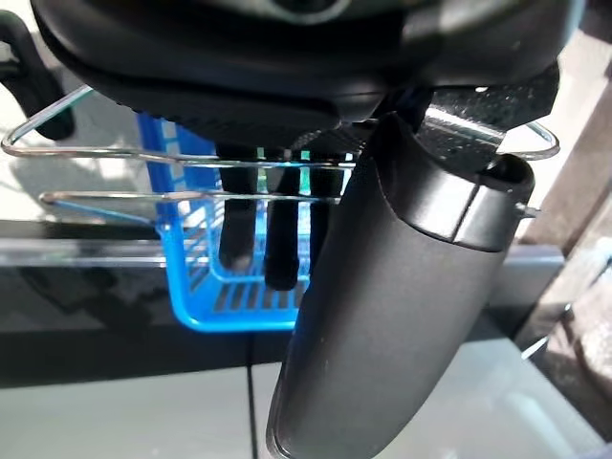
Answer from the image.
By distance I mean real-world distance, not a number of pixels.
[INFO] distance the spot at pixel 265,351 to the spot at pixel 153,342: 22.9 cm
[INFO] the spot at pixel 251,392 depth (from camera): 62.3 cm
[INFO] camera-to-spot at pixel 18,244 distance: 49.8 cm
[INFO] farther object (the spot at pixel 153,342 | the spot at pixel 182,433): The spot at pixel 153,342
[INFO] distance from camera to the spot at pixel 283,263: 17.1 cm
[INFO] farther from viewpoint the spot at pixel 265,351 vs the spot at pixel 83,407: The spot at pixel 265,351
